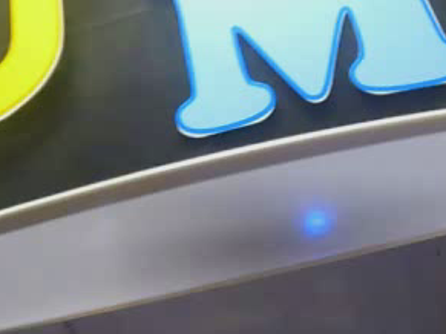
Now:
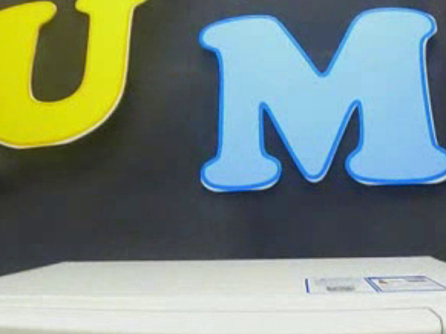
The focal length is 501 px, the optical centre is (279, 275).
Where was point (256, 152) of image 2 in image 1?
[240, 81]
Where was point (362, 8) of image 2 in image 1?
out of view
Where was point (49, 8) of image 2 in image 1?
out of view
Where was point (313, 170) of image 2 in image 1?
[313, 90]
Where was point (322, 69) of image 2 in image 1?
out of view
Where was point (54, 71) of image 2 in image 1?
out of view
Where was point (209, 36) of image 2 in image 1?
out of view
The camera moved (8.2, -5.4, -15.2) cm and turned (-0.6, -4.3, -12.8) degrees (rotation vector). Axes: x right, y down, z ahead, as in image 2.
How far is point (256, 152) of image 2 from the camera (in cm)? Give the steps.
Same point in image 1: (240, 81)
Lens distortion: too large to triangulate
Depth ~ 64.8 cm
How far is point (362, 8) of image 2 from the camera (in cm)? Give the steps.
Same point in image 1: out of view, so can't triangulate
Depth ~ 62.5 cm
